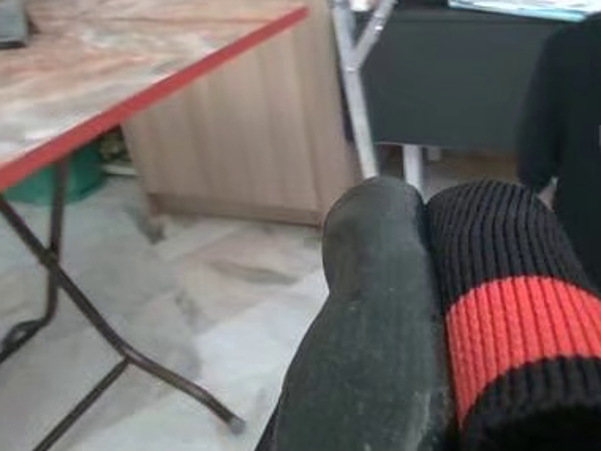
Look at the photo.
For this image, determine the depth of pixel [470, 5]. -> About 52.9 in.
For this image, determine the depth of pixel [313, 173]. -> About 60.7 in.
For this image, determine the depth of pixel [204, 18]. -> About 34.9 in.
For this image, determine the depth of pixel [595, 361]. -> About 3.1 in.
For this image, determine the depth of pixel [43, 450]. -> About 41.2 in.
For this image, determine the depth of pixel [13, 143]. -> About 22.9 in.
depth from camera for pixel [139, 372] -> Estimated at 53.0 in.
Between pixel [43, 450] and pixel [595, 361], how far is it? -> Just about 43.5 in.
